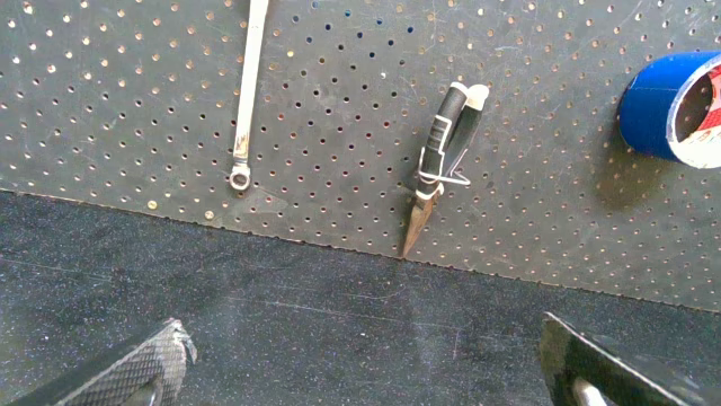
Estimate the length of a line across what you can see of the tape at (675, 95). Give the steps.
Actual size ≈ 8.9 cm
Opposite edges: (669, 54), (669, 159)
Size in the image = 159 - 54 = 105 px
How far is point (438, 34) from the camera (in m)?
0.30
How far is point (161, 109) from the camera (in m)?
0.31
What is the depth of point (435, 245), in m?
0.37
